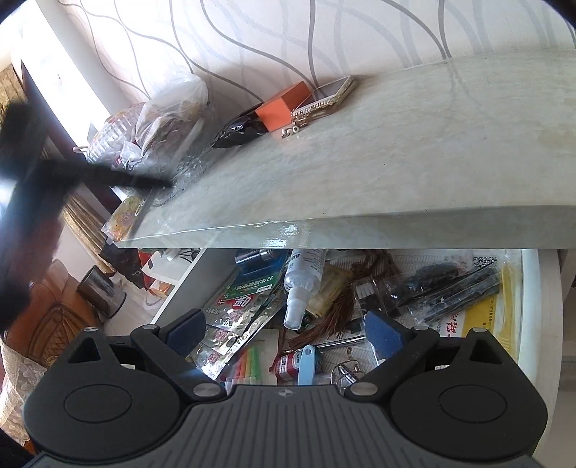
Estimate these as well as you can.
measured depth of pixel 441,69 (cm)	26.4
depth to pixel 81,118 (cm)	85.4
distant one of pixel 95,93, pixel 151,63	pixel 95,93
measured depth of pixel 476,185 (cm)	10.9
